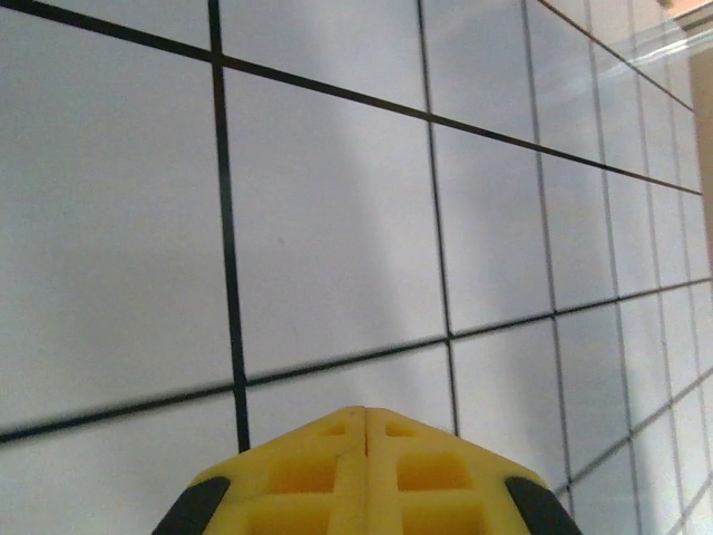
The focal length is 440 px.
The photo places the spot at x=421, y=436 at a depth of 77 mm.
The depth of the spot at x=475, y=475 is 65 mm.
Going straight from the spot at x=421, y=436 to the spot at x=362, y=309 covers 90 mm.
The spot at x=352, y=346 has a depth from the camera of 161 mm.
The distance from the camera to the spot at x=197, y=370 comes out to 124 mm.
